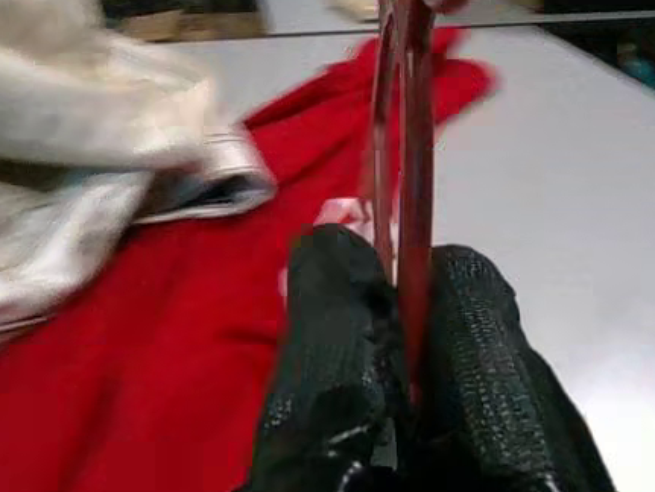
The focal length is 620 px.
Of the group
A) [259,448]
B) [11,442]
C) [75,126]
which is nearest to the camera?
[259,448]

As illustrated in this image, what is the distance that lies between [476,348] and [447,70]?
494 millimetres

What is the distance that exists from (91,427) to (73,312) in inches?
2.31

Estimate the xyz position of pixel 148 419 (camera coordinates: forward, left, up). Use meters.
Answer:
(0.217, 0.061, -0.059)

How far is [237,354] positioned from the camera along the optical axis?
24.0 cm

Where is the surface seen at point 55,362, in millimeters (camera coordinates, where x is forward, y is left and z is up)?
(234, 100, -43)

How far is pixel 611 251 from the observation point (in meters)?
0.327

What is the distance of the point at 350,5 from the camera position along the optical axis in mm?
803

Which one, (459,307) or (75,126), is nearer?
(459,307)

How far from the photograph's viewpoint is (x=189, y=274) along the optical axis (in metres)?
0.286

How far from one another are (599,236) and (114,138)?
0.258 meters

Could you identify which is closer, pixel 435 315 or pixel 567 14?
pixel 435 315

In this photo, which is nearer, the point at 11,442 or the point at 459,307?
the point at 459,307

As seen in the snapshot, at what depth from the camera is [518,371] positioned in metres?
0.063

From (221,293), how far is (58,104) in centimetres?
10.8

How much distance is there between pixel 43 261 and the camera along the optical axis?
0.243 metres

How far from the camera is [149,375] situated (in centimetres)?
23.4

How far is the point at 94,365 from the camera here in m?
0.236

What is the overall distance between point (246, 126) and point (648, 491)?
1.047 feet

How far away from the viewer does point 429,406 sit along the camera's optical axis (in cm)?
6.4

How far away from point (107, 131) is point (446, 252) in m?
0.233

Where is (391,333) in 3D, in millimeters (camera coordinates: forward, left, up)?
(68, -7, -9)

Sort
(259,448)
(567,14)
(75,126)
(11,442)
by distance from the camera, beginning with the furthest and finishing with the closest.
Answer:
(567,14)
(75,126)
(11,442)
(259,448)
